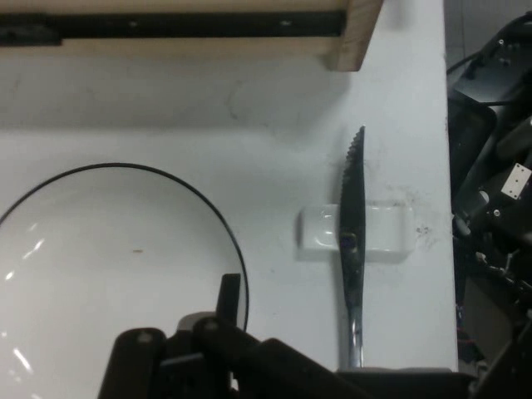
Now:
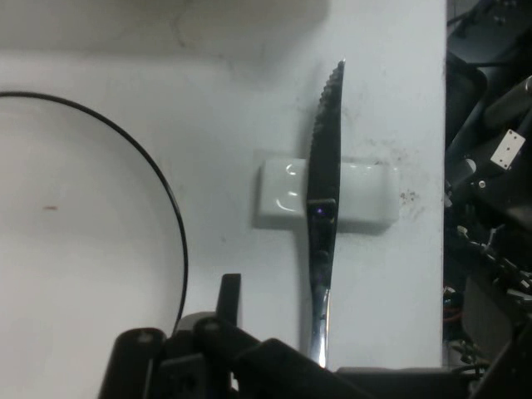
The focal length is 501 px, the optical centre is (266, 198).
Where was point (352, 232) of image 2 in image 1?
[378, 261]
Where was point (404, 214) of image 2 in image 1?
[420, 246]
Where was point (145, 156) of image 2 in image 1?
[212, 208]
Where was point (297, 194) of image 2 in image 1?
[331, 233]
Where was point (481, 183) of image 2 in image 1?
[496, 212]
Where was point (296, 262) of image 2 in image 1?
[333, 287]
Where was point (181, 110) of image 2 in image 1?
[235, 169]
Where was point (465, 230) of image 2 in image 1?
[484, 256]
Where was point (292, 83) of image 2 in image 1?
[322, 143]
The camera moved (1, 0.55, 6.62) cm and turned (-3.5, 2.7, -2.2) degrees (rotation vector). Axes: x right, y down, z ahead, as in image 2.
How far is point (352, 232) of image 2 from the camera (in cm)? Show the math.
In image 1: (378, 261)
Lens distortion: small
Corrected for the turn = (378, 261) rotated by (3.5, -2.7, 2.2) degrees = (351, 233)
Disparity in x = 351 - 352 = -1 px, too small to triangulate
Depth ≈ 26.4 cm
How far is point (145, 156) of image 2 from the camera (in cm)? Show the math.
In image 1: (212, 208)
Lens distortion: small
Corrected for the turn = (212, 208) rotated by (3.5, -2.7, 2.2) degrees = (188, 175)
Disparity in x = 188 - 145 = 43 px
Pixels from centre = 188 - 266 = -78 px
Depth = (focal length × move right - pixels from centre × move ahead) / disparity = (501 × 1 - (-78) × 6.62) / 43 = (501 - (-516.36)) / 43 = 1017.36 / 43 = 23.7 cm
